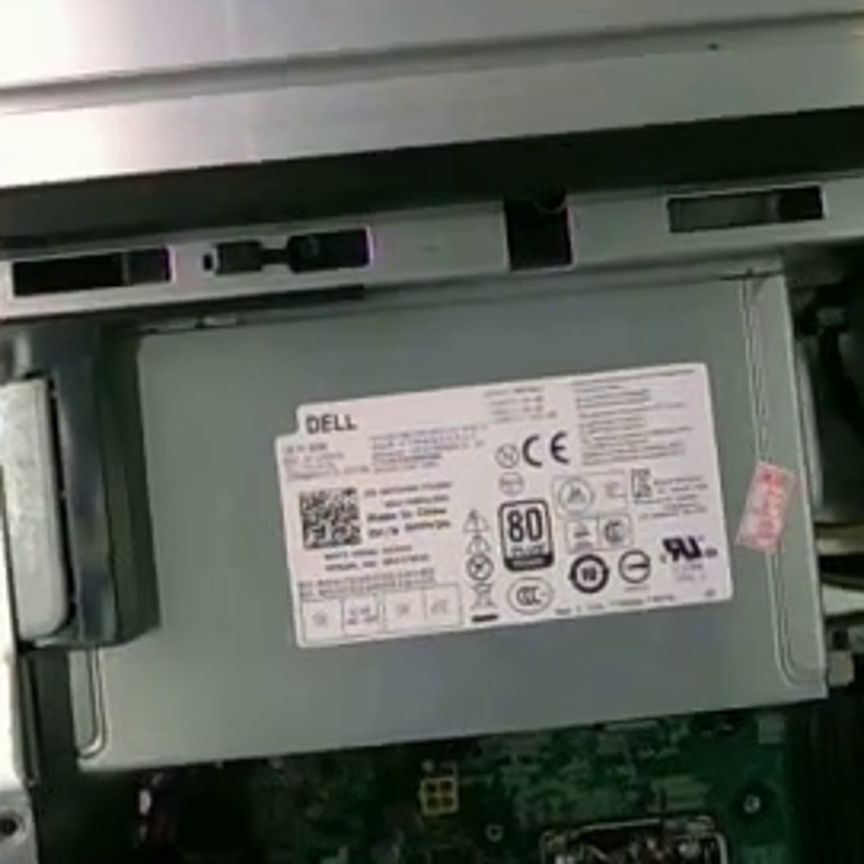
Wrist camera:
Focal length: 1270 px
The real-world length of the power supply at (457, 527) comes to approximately 12 cm.
